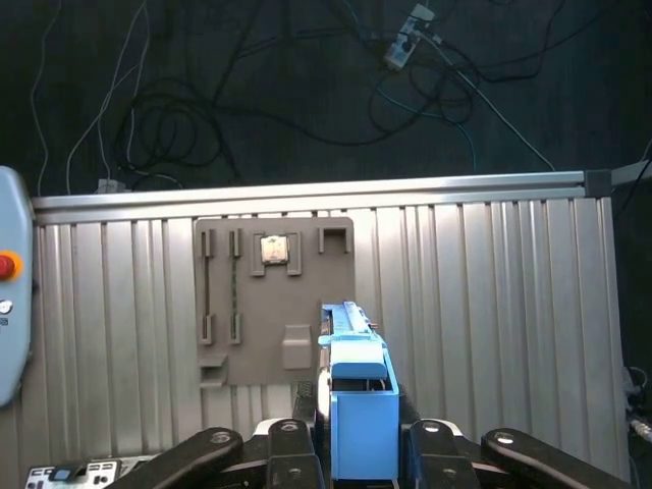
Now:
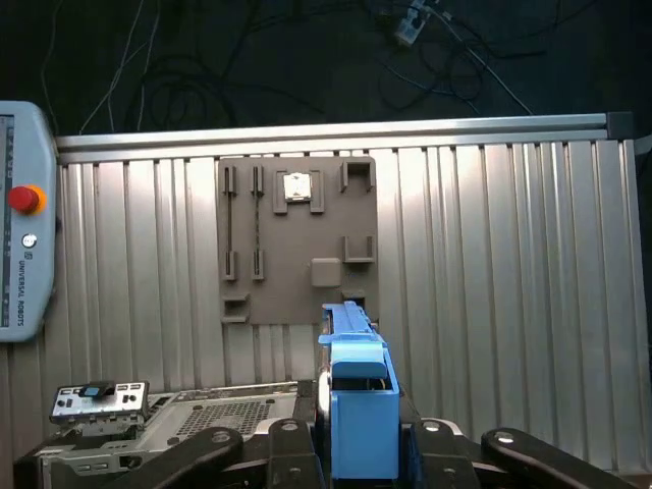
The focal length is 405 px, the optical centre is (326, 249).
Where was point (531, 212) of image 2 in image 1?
[509, 270]
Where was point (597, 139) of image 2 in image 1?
[575, 196]
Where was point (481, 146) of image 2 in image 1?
[459, 204]
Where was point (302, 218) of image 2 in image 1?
[279, 280]
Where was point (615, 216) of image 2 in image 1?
[593, 273]
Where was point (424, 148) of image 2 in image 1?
[402, 207]
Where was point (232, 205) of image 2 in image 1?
[209, 268]
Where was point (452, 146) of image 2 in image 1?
[431, 205]
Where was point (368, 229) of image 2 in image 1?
[345, 292]
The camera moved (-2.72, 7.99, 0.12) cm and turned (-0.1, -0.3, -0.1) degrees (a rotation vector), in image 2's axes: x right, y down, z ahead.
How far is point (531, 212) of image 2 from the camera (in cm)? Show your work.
Same point in image 1: (509, 270)
Lens distortion: small
Corrected for the turn = (509, 270) rotated by (0.1, 0.3, 0.1) degrees = (512, 270)
Shift in y = 270 - 212 = 58 px
Pixels from centre = 270 - 249 = 21 px
Depth = (focal length * move down - pixels from centre * move ahead) / shift = (405 * 7.99 - 21 * 0.12) / 58 = (3235.95 - 2.52) / 58 = 3233.43 / 58 = 55.7 cm
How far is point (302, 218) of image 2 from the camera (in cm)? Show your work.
Same point in image 1: (279, 280)
Lens distortion: small
Corrected for the turn = (279, 280) rotated by (0.1, 0.3, 0.1) degrees = (281, 279)
Shift in y = 279 - 218 = 61 px
Pixels from centre = 279 - 249 = 30 px
Depth = (focal length * move down - pixels from centre * move ahead) / shift = (405 * 7.99 - 30 * 0.12) / 61 = (3235.95 - 3.6) / 61 = 3232.35 / 61 = 53.0 cm
